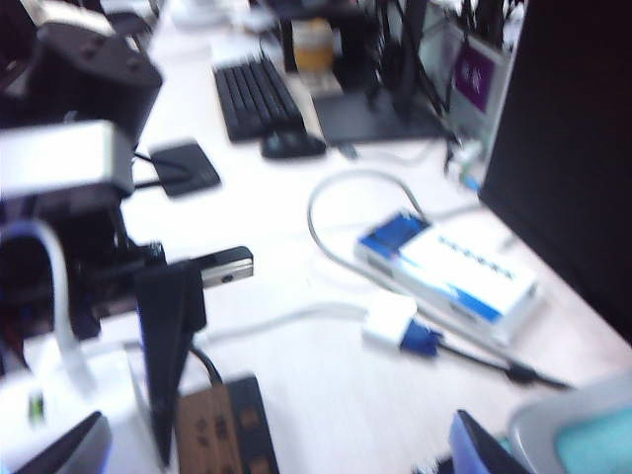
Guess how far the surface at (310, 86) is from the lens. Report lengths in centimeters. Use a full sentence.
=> The camera is separated from the surface at (310, 86) by 100.4 centimeters.
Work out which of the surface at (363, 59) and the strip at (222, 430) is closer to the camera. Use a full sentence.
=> Checking the surface at (363, 59) against the strip at (222, 430), the one with less depth is the strip at (222, 430).
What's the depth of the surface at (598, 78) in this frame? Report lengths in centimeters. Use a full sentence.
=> The surface at (598, 78) is at a depth of 21.5 centimeters.
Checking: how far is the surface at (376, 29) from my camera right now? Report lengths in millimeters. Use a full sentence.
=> Looking through the camera, the surface at (376, 29) is about 1124 millimeters away.
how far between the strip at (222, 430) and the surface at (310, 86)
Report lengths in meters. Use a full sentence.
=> The Euclidean distance from the strip at (222, 430) to the surface at (310, 86) measures 0.815 meters.
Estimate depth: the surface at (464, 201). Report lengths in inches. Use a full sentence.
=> From the viewpoint of this photo, the surface at (464, 201) is 25.3 inches away.
